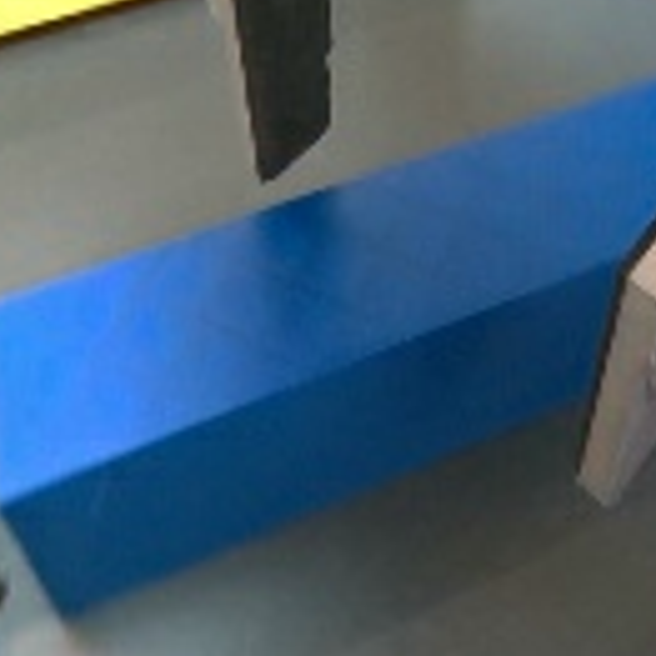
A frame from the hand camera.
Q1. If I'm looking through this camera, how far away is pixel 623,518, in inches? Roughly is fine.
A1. approximately 7 in

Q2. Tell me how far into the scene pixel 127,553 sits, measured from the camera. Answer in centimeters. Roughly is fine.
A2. approximately 16 cm

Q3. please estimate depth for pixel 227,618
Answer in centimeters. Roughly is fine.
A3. approximately 17 cm

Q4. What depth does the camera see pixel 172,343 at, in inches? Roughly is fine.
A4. approximately 6 in

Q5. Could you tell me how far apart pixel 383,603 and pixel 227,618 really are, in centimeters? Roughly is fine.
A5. approximately 3 cm

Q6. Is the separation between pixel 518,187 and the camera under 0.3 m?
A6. yes

